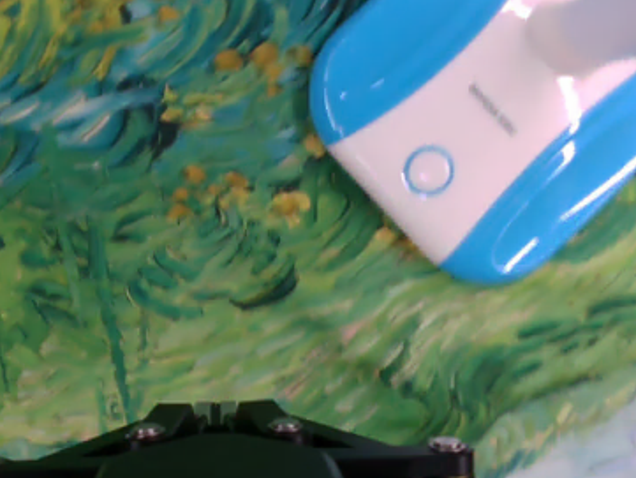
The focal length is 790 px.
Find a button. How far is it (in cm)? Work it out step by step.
Pixel: (428, 168)
Opposite edges: (404, 171), (451, 171)
Size in pixels = 451 - 404 = 47 px
True size ≈ 2.6 cm
Depth = focal length · true size / size in pixels = 790 · 2.6 / 47 = 43.7 cm
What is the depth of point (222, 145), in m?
0.450
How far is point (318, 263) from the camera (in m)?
0.458
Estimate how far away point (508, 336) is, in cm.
47.0
